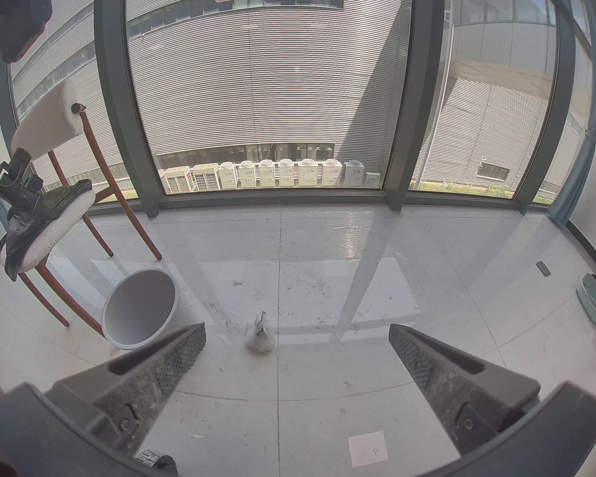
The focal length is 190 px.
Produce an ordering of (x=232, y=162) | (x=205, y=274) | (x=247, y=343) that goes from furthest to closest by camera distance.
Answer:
1. (x=232, y=162)
2. (x=205, y=274)
3. (x=247, y=343)

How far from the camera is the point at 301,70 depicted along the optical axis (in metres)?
0.73

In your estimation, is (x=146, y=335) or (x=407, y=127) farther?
(x=407, y=127)

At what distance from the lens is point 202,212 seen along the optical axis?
105.7cm

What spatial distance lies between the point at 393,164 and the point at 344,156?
0.945ft

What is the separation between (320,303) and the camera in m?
0.66

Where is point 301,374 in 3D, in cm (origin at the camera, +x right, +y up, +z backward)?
(1.1, -38.7, -49.2)

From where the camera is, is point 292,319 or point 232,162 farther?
point 232,162

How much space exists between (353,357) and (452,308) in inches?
17.50

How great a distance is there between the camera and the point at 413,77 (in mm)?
675

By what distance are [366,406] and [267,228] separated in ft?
2.66

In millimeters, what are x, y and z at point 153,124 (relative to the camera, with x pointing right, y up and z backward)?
(-799, 621, -825)

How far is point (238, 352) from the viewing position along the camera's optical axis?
1.756 feet

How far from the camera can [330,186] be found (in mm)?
1132

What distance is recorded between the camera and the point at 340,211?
1.07m

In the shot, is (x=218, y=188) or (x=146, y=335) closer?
(x=146, y=335)

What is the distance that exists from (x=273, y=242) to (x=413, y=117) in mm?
902

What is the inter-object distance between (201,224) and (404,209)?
116.9cm

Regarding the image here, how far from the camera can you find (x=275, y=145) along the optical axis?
96.7 cm

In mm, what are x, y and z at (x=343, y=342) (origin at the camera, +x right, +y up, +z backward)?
(141, -322, -560)

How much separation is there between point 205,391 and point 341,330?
45.3 cm

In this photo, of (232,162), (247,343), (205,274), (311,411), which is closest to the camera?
(311,411)

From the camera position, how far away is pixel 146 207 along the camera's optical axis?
3.158 feet
